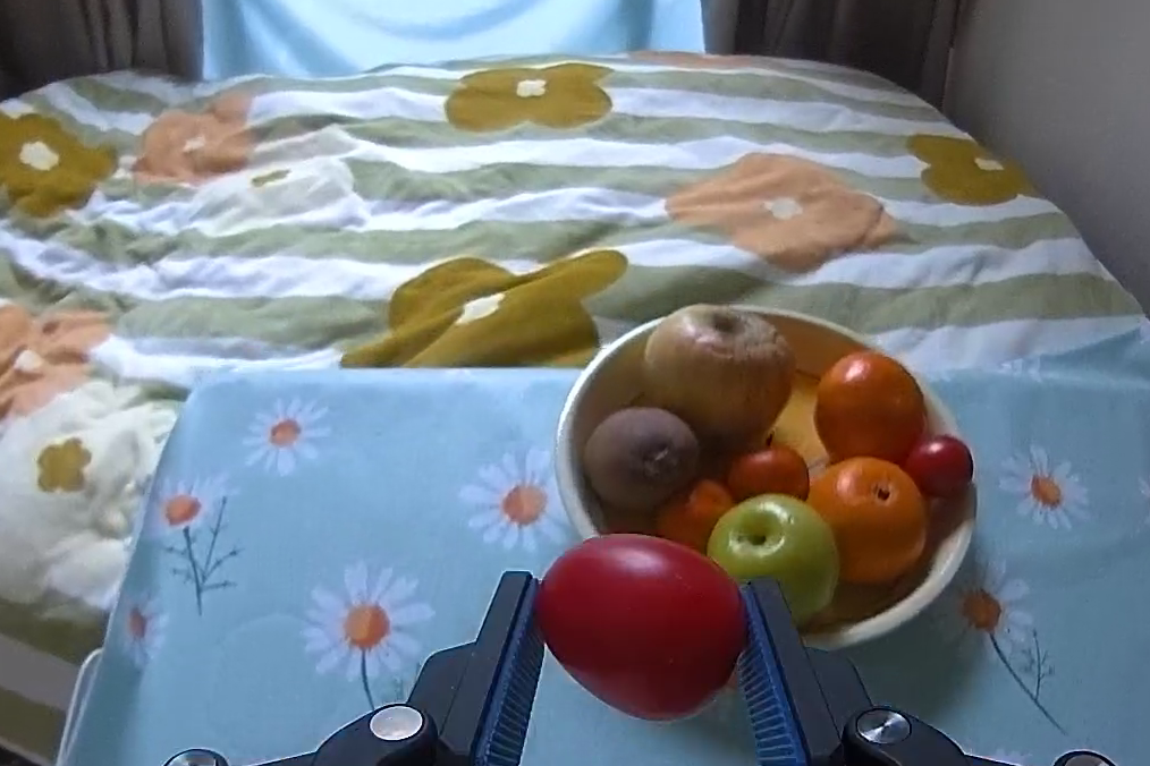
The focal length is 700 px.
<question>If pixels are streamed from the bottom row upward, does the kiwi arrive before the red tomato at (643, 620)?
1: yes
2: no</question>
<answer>2</answer>
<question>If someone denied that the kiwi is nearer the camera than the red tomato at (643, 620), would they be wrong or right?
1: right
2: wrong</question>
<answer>1</answer>
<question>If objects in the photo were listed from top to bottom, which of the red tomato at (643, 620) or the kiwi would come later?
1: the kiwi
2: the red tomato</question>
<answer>2</answer>
